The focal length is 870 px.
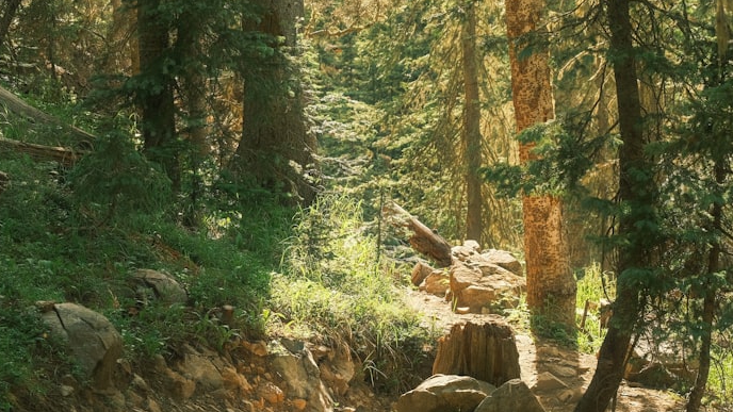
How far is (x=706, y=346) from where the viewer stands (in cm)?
690

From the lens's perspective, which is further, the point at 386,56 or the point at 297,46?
the point at 386,56

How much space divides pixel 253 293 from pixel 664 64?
4.83 m

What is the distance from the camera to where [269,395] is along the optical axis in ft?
28.4

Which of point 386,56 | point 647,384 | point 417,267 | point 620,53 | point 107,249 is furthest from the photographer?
point 386,56

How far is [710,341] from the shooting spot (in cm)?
692

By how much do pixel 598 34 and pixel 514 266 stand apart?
24.6ft

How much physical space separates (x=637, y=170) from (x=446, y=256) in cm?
879

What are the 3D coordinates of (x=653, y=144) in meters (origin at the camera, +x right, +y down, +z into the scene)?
(2.09, -0.45, 6.36)

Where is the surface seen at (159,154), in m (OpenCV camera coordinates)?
(-2.48, -0.61, 10.43)

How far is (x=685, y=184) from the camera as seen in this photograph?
21.8 feet

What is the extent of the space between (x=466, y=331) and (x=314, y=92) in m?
5.27

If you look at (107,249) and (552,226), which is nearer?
(107,249)

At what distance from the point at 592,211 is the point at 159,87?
555 centimetres

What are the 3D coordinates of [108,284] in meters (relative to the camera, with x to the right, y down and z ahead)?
(-2.47, 0.75, 8.31)

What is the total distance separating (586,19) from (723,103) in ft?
8.69

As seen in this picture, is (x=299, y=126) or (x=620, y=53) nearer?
(x=620, y=53)

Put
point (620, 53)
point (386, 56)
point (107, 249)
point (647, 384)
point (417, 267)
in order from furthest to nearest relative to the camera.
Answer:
point (386, 56) → point (417, 267) → point (647, 384) → point (107, 249) → point (620, 53)

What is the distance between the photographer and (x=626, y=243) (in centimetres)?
709

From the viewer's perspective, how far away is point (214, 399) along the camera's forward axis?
815cm

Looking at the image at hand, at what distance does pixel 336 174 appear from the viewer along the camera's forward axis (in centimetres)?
1431

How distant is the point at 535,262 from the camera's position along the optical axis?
513 inches

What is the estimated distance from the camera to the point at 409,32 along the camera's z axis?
18314 mm
